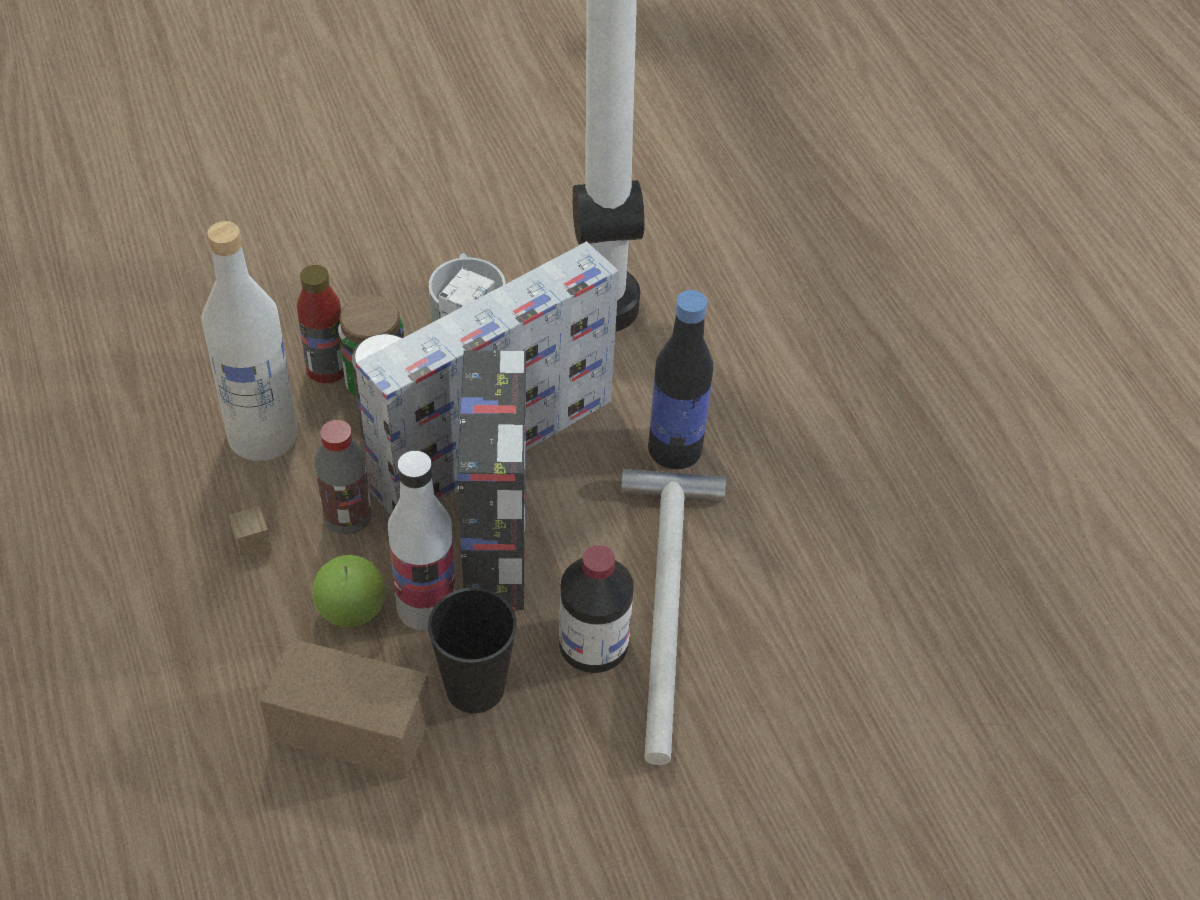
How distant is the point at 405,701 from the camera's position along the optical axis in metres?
1.501

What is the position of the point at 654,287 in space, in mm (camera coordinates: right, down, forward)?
(65, -194, 1952)

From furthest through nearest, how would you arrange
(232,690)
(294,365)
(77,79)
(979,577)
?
(77,79) > (294,365) > (979,577) > (232,690)

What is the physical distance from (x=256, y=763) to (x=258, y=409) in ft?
1.233

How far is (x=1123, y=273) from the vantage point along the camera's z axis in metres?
1.996

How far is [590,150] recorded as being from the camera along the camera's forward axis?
173.8 cm

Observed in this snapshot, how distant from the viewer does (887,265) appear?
78.35 inches

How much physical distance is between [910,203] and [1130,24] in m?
0.527

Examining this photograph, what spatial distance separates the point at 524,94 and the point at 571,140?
0.361 ft

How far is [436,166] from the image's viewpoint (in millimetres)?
2073

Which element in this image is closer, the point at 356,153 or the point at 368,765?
the point at 368,765

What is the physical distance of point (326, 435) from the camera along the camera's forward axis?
1.612m

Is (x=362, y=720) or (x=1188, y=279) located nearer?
(x=362, y=720)

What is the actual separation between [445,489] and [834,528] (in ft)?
1.360

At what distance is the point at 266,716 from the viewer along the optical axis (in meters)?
1.516

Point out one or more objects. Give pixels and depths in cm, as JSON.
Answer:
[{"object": "block", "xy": [250, 531], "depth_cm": 166.7}]

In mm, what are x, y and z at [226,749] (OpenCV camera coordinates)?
(-353, 283, 1547)

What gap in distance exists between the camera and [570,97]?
2.169 metres
